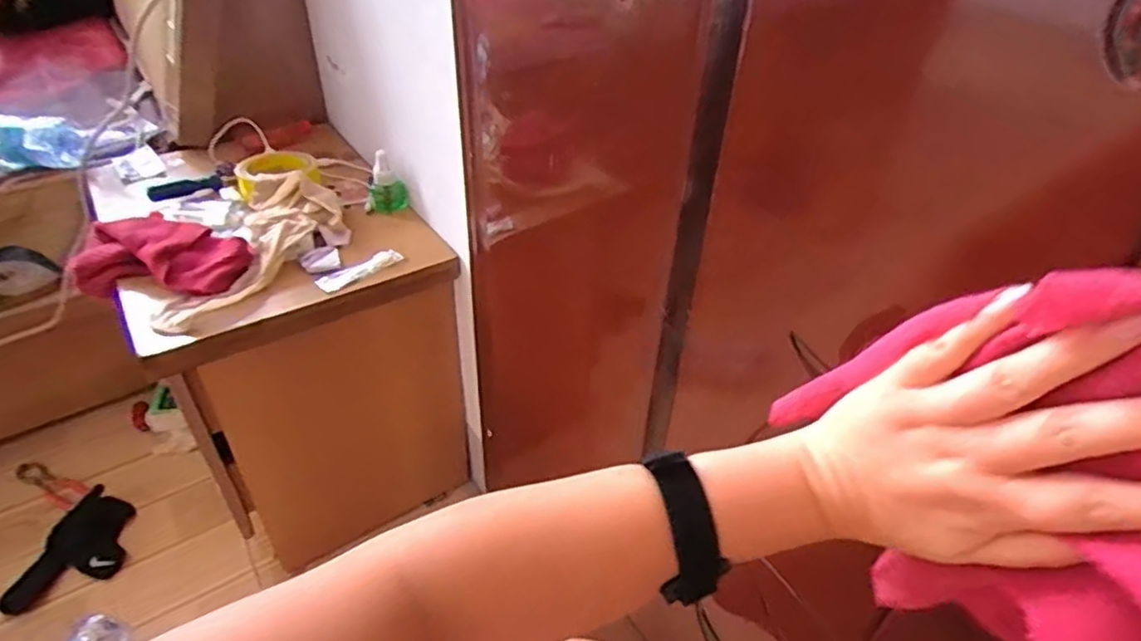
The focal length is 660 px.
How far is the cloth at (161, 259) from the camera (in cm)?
73.9
